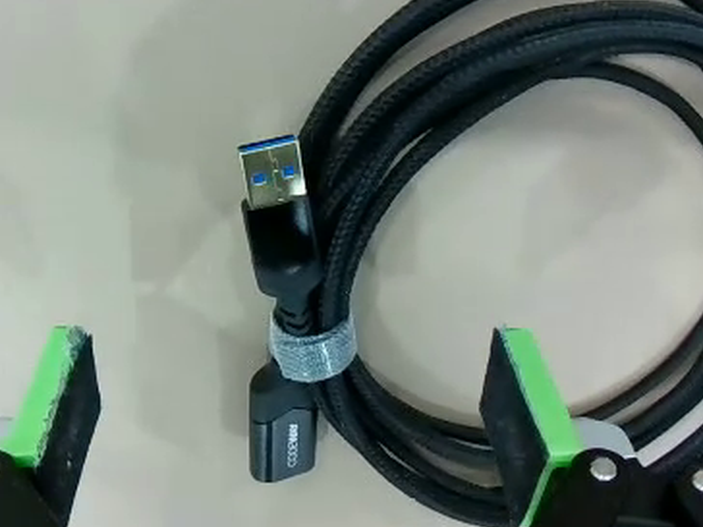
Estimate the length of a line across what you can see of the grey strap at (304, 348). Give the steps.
Physical size ≈ 1.9 cm
Endpoints: (271, 350), (356, 347)
Size in the image = sqrt((356 - 271)^2 + (350 - 347)^2) = 85 px
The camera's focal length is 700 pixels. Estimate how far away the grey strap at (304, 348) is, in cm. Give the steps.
Distance from the camera = focal length * physical size / size in the image = 700 * 1.9 / 85 = 15.6 cm
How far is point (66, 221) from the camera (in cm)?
16.0
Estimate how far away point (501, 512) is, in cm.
17.4
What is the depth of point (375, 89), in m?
0.15
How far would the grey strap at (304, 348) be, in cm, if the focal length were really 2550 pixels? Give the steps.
Distance from the camera = focal length * physical size / size in the image = 2550 * 1.9 / 85 = 57.0 cm
